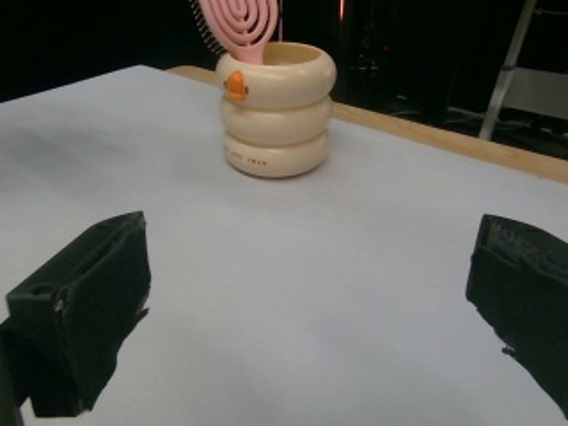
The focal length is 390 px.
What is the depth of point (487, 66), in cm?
171.0
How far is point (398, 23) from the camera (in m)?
1.901
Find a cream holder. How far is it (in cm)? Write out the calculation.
Pixel: (276, 103)
Edges: (220, 110), (331, 110)
Size in the image = 331 - 220 = 111 px
True size ≈ 9.4 cm
Distance = focal length * true size / size in the image = 390 * 9.4 / 111 = 33.0 cm
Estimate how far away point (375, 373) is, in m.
0.195
